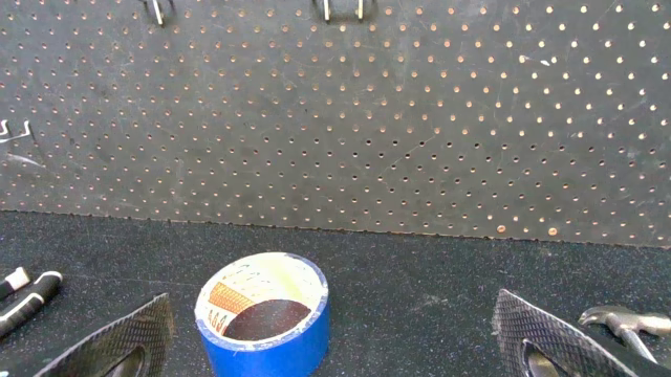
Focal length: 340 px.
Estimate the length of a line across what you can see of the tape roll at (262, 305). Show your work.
True size: about 8.8 cm
Edges: (195, 314), (327, 314)
Size in pixels = 327 - 195 = 132 px
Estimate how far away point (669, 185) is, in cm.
31.6
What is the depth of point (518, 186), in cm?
33.3
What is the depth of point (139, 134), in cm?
36.2
